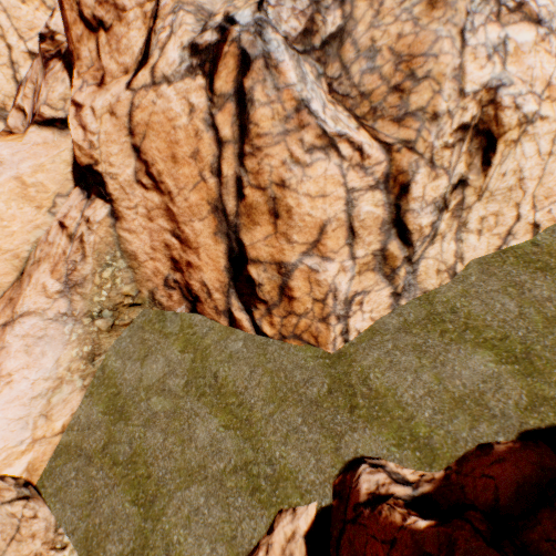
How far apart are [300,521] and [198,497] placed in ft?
8.49

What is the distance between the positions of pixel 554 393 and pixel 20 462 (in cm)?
1377

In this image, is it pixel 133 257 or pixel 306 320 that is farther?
pixel 133 257

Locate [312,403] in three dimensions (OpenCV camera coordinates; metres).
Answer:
(0.87, 3.26, 9.11)

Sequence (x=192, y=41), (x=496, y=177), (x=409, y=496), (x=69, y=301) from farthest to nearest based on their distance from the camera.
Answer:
(x=69, y=301), (x=496, y=177), (x=192, y=41), (x=409, y=496)

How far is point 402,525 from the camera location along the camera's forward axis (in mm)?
6335

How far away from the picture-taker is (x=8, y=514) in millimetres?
8399

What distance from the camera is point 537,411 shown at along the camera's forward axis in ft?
25.7

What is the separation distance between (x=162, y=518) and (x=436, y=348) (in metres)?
8.00

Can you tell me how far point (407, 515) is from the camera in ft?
21.0

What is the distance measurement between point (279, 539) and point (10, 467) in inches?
314

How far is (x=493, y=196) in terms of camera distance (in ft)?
31.6

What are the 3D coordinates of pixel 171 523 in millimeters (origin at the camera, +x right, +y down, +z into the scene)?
(-2591, 5924, 8118)

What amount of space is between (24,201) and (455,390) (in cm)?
1499

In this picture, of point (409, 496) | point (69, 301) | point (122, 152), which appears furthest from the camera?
point (69, 301)

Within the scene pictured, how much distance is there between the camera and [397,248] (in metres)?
9.33

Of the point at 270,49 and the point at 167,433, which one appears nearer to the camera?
the point at 270,49

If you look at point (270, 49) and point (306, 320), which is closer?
point (270, 49)

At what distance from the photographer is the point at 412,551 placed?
599 cm

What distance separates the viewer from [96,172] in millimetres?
10594

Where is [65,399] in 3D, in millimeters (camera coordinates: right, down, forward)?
(-6784, 3879, 10639)

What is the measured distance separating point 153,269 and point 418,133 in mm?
8506

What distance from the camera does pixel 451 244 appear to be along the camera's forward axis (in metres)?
9.98
